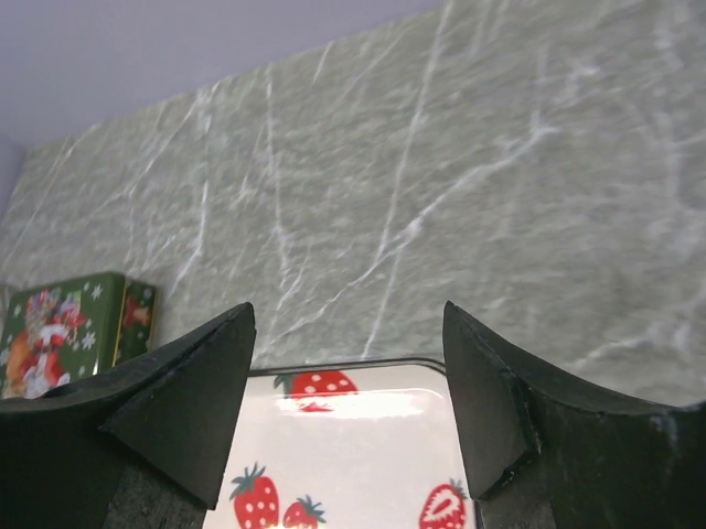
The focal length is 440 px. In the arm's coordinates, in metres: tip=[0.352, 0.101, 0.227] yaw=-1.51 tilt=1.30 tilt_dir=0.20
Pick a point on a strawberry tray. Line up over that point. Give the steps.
Strawberry tray: at (351, 446)
Where the gripper would land: (478, 386)
Offset right in the image ≈ -0.106 m
Offset up in the image ≈ -0.044 m
Image right, in the arm's axes = (cos(yaw), sin(yaw)) = (cos(-1.51), sin(-1.51)) = (0.061, -0.998)
Image up, in the arm's axes = (-sin(yaw), cos(yaw)) = (0.998, 0.061)
Move = offset right × image right + offset up × image up = -0.106 × (0.061, -0.998) + (-0.044) × (0.998, 0.061) = (-0.050, 0.103) m
Goal = tip + move = (0.352, 0.101) + (-0.050, 0.103) = (0.302, 0.204) m
Distance to move = √((-0.050)² + 0.103²) = 0.114 m
Lined up before moving (within 0.02 m)? 0.114 ≥ 0.02, so no
